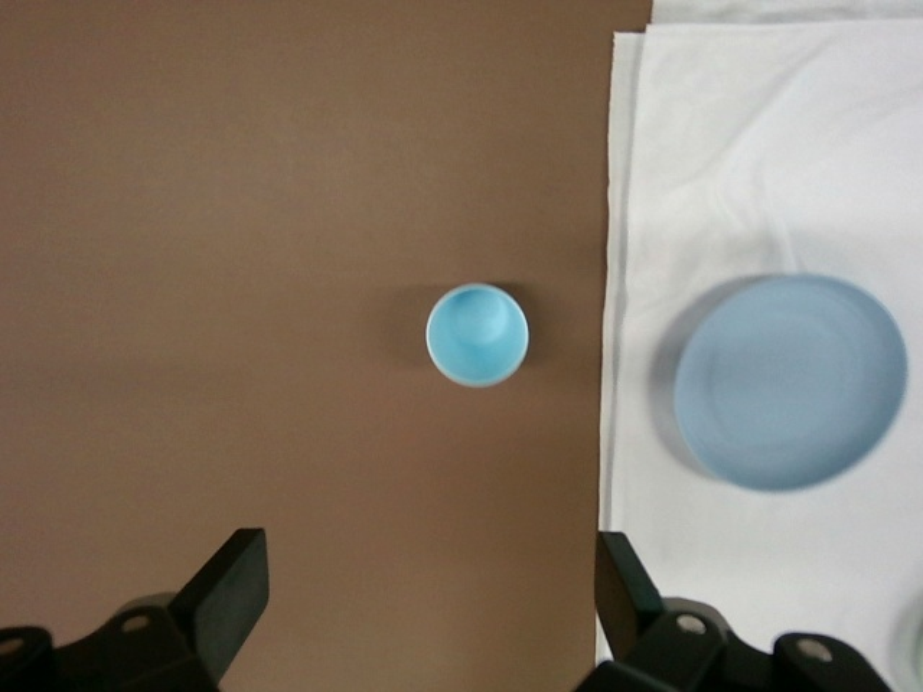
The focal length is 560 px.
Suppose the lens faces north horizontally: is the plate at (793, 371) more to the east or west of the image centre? East
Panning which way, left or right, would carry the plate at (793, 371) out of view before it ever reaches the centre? Left
